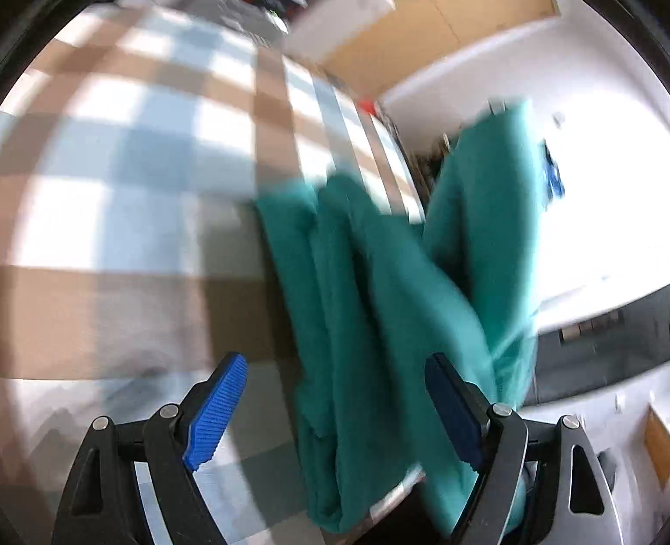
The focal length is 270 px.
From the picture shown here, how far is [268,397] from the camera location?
0.155 metres

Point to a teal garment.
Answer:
(379, 320)

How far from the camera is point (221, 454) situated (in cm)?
11.6

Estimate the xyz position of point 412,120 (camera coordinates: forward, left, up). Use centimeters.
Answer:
(174.4, -58.7, 116.2)

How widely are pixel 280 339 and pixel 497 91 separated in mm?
2054

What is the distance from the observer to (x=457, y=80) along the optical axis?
1480 mm

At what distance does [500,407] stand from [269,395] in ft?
0.447

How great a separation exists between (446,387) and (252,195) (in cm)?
19.2

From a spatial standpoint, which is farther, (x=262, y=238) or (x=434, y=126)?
(x=434, y=126)

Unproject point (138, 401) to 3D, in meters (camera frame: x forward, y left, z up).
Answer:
(0.097, 0.100, -0.063)

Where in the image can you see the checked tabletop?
[119,198]

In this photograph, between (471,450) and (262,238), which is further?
(262,238)

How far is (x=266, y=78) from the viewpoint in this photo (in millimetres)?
288

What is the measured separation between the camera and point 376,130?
0.511 m

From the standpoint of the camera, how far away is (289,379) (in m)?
0.172

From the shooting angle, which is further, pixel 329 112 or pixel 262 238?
pixel 329 112

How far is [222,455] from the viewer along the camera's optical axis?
11.6 centimetres

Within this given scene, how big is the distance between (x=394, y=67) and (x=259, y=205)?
213.2 centimetres

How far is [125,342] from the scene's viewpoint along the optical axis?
0.340 ft
